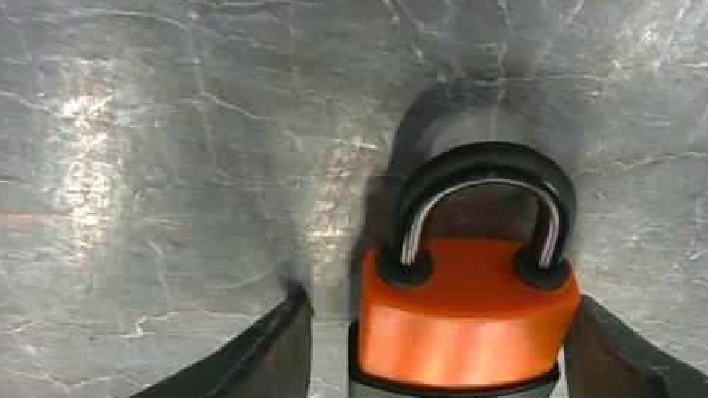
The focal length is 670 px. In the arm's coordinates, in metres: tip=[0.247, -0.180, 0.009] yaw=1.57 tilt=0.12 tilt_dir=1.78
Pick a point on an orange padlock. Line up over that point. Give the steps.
Orange padlock: pixel (471, 300)
Where the gripper would land: (438, 309)
Gap right in the picture ≈ 0.004 m
Gap up in the picture ≈ 0.024 m
Picture right, in the arm's axes = (cos(yaw), sin(yaw)) = (cos(1.57), sin(1.57)) = (0.001, 1.000)
Picture up, in the arm's axes = (-sin(yaw), cos(yaw)) = (-1.000, 0.001)
Move = gap right × picture right + gap up × picture up = 0.004 × (0.001, 1.000) + 0.024 × (-1.000, 0.001) = (-0.024, 0.004) m
Goal = tip + move = (0.247, -0.180) + (-0.024, 0.004) = (0.223, -0.176) m
Distance to move = √((-0.024)² + 0.004²) = 0.024 m
Lined up before moving (within 0.02 m)? 0.024 ≥ 0.02, so no
